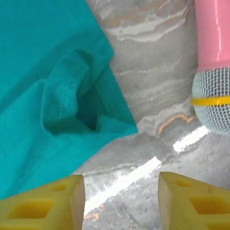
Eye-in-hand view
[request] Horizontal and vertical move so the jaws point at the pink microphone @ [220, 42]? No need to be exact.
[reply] 3 in right / 1 in up
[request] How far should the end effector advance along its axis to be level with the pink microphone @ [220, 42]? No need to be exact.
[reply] 4 in
